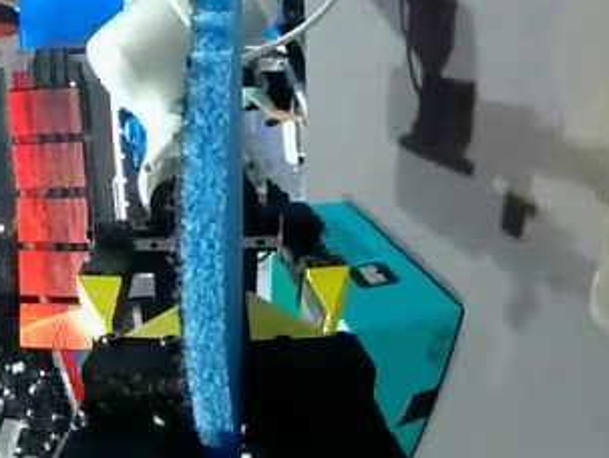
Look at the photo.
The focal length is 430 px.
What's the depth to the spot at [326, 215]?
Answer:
approximately 71.0 centimeters
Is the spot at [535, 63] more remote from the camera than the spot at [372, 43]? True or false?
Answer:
false
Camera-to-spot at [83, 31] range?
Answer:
approximately 188.7 centimeters
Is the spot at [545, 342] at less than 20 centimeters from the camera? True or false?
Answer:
false
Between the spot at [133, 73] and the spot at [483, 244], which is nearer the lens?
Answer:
the spot at [133, 73]
